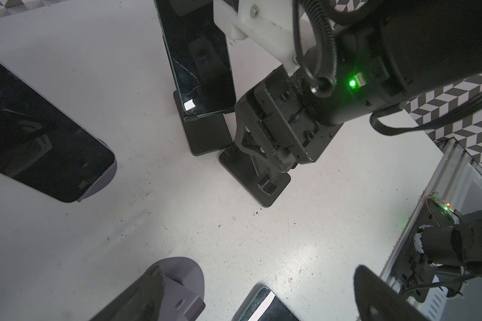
Query: Where is the dark phone at (195,41) vertically relative to where my hand is pointing, in the wrist camera image?
Result: up by 106 mm
Query: Robot self-check: advance 610 mm in gripper direction; still short of the black stand at (206,131)?
Result: no
Query: Measure the sideways offset of the black stand at (206,131) from the jaws.
Result: left by 75 mm
Query: In gripper-forward terms, how far away is the dark phone at (195,41) from the tips?
Result: 206 mm
Query: is the gripper right of the dark phone at (195,41)
Result: yes
